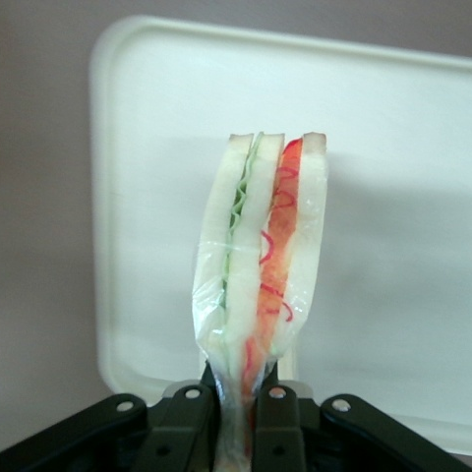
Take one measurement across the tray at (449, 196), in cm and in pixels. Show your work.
Real span ≈ 24.4 cm
Opposite edges: (321, 399), (367, 46)
Apparent span = √((367 - 321)² + (399 - 46)²) = 356 px
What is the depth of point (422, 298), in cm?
25.9
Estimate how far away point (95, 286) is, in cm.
27.7
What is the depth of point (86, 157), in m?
0.247
